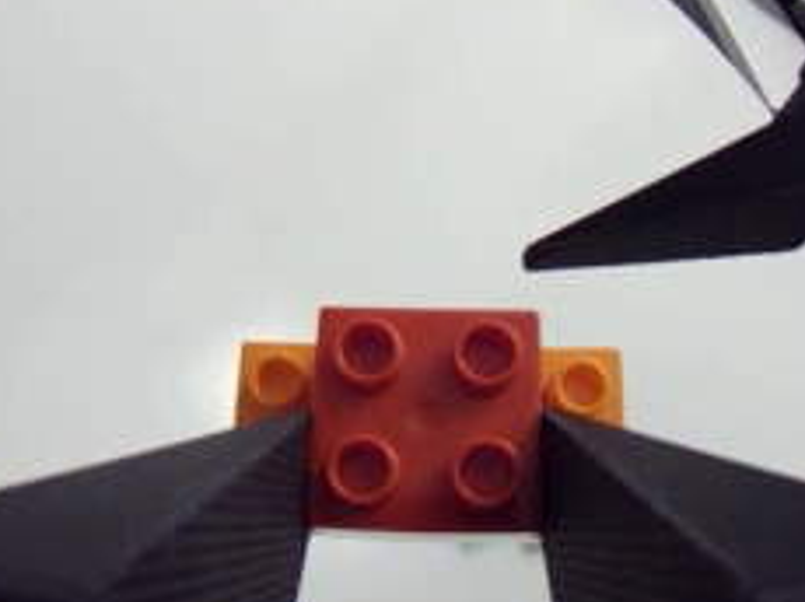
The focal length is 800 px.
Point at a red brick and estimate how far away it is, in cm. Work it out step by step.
Pixel: (425, 414)
Edge pixels: (425, 309), (425, 530)
Size in pixels = 530 - 309 = 221 px
True size: about 3.1 cm
Depth = focal length * true size / size in pixels = 800 * 3.1 / 221 = 11.2 cm
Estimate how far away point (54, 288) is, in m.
0.298
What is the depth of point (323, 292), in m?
0.374
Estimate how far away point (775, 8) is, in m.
1.252
